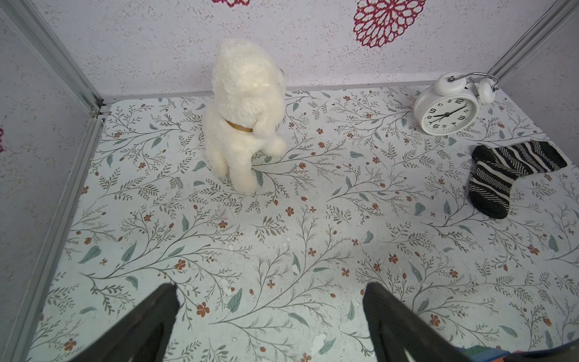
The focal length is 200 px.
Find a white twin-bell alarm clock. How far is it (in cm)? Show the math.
Location: (447, 104)
Endpoints: (438, 79), (473, 119)
Span in pixels = sqrt((473 - 438)^2 + (119 - 79)^2) = 53 px
True span ≈ 11.6 cm
Distance = focal length * true span / span in pixels = 200 * 11.6 / 53 = 43.8 cm
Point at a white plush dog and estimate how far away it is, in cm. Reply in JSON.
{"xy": [242, 118], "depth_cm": 28.6}
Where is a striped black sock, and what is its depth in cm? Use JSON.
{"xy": [505, 163], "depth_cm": 46.1}
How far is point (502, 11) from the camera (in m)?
0.496
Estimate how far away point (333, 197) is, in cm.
40.6
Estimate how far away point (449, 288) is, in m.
0.339
